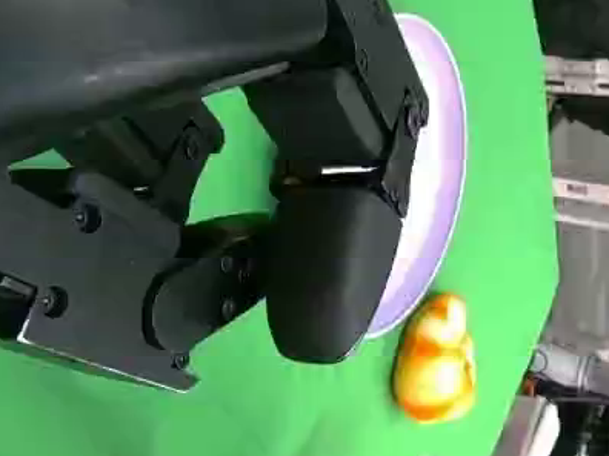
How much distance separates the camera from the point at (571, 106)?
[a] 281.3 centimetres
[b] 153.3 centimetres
a
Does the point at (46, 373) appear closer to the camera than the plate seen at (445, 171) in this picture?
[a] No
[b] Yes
b
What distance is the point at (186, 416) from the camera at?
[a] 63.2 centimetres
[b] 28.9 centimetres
b
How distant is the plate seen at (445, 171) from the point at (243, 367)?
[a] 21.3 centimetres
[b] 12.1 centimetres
a
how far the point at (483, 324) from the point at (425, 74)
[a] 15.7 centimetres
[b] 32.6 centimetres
b
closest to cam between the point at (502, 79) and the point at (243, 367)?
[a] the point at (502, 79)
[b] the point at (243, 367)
b
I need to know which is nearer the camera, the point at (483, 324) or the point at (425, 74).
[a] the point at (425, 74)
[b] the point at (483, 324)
a
